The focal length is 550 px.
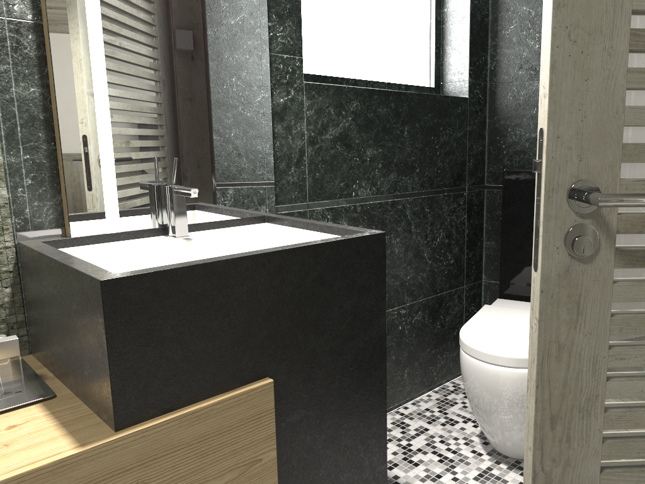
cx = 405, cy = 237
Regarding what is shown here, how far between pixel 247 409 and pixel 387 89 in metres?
1.57

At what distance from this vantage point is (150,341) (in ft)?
3.82

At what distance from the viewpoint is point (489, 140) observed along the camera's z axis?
3037mm

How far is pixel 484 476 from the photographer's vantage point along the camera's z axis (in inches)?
86.8

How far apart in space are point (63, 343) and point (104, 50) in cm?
82

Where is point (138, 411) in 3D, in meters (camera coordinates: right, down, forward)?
(-0.57, 0.37, 1.16)

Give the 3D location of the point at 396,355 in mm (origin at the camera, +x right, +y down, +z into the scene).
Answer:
(-43, 575, 2701)

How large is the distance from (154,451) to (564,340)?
890 millimetres

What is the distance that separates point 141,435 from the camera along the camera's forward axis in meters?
1.15

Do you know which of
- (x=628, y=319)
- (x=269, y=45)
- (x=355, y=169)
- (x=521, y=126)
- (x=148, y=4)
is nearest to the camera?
(x=628, y=319)

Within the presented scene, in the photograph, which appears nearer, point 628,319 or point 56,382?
point 628,319

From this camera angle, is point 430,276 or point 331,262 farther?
point 430,276

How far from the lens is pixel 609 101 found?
3.21 ft

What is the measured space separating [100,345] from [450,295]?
2035 millimetres

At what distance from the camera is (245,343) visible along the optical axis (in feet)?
4.39

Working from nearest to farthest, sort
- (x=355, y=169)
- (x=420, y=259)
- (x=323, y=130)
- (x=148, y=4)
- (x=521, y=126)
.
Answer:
(x=148, y=4)
(x=323, y=130)
(x=355, y=169)
(x=420, y=259)
(x=521, y=126)

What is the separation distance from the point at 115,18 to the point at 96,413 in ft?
3.54

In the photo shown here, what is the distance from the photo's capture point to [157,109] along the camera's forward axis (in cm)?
168

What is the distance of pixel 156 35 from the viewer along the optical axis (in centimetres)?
165

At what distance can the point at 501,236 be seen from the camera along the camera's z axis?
285 centimetres

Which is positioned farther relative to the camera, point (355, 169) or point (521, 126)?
point (521, 126)

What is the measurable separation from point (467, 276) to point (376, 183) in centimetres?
89

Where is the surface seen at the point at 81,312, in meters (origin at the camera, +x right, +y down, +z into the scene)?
(-0.70, 0.16, 1.19)
